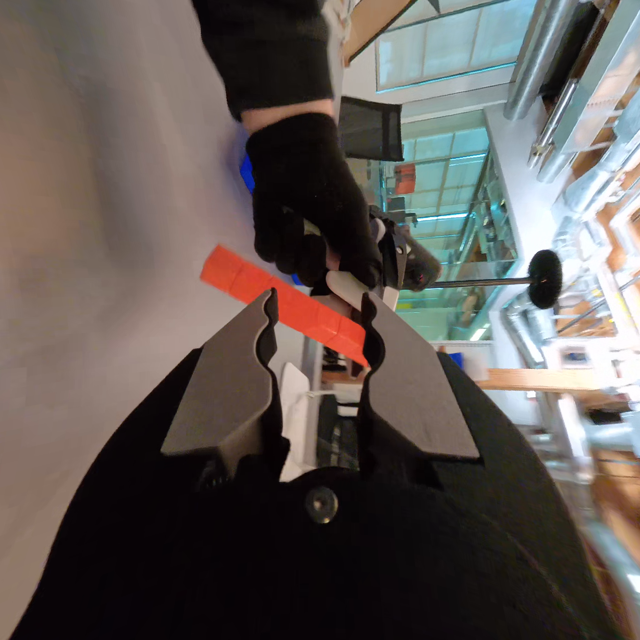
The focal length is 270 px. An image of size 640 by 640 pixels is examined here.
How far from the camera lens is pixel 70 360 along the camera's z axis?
17.0 cm

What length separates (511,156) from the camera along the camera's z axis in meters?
3.73

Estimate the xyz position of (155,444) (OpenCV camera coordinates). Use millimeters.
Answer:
(-39, 29, 63)

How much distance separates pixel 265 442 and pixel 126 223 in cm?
22.0

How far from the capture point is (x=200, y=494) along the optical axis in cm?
5.1

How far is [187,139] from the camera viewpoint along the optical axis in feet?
0.91

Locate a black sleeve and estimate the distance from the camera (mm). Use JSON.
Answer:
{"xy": [273, 52], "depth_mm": 188}

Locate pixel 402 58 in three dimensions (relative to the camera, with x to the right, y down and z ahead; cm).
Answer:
(125.4, -398.4, 409.6)

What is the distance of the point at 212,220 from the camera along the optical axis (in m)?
0.31

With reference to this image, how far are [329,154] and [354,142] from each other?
1.53 metres

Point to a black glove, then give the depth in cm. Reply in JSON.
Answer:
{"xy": [304, 201], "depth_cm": 22.1}

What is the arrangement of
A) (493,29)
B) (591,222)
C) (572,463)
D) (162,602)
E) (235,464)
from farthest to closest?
(493,29)
(591,222)
(572,463)
(235,464)
(162,602)

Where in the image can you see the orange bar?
[263,287]

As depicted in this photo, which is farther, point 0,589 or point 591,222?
point 591,222

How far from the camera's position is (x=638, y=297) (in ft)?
8.12

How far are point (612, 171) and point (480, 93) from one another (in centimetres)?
279.2

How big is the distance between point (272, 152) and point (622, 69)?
3959 mm

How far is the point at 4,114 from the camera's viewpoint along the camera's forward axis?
0.466ft

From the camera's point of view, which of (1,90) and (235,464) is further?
(1,90)

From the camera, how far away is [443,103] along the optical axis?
4.31 meters
